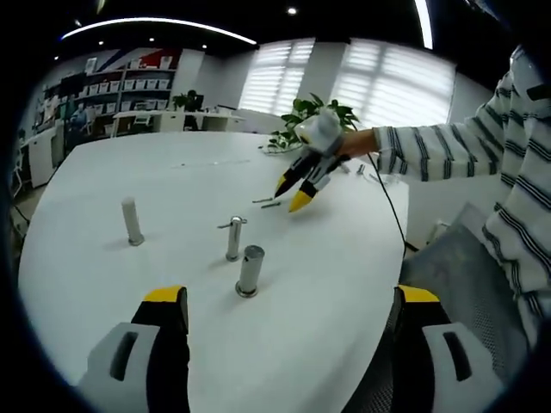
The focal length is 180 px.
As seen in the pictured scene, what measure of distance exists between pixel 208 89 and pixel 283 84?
280.5 centimetres

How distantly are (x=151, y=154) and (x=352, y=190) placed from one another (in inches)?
29.77

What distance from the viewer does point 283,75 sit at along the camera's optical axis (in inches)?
111.24

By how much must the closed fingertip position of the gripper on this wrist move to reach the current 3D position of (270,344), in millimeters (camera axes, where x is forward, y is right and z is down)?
(28, -20, 74)

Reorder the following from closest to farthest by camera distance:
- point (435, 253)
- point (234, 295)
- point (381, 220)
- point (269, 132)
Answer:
point (234, 295) → point (435, 253) → point (381, 220) → point (269, 132)

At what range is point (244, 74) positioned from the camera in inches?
135.03

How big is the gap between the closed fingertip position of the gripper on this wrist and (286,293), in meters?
0.102

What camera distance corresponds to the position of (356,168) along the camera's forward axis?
1276 mm

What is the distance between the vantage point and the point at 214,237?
10.05 inches

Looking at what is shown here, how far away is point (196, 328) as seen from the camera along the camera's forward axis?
0.438ft

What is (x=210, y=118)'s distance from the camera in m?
3.216

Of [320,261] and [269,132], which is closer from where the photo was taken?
[320,261]

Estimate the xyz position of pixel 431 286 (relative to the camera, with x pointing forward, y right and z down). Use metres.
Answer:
(0.228, 0.258, 0.136)

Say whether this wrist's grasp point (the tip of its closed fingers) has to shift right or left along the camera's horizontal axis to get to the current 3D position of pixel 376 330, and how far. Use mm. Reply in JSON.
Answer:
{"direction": "right", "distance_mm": 113}

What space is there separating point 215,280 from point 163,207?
181mm

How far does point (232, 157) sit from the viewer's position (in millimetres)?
630

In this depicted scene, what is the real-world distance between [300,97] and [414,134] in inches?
117.06

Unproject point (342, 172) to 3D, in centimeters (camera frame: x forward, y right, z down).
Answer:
(93.1, 29.3, -20.2)

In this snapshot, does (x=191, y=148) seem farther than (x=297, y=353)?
Yes

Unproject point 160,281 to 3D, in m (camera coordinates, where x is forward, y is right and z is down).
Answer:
(0.160, -0.146, 0.082)

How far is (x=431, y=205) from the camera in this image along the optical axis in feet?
5.871

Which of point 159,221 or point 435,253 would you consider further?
point 435,253

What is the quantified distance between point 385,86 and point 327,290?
2.753m

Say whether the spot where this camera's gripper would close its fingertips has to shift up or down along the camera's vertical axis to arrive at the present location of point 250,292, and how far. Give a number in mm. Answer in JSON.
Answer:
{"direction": "down", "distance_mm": 36}

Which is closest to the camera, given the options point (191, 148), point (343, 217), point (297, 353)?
point (297, 353)

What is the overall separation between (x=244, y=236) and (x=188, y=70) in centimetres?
560.4

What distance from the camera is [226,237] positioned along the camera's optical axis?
264 mm
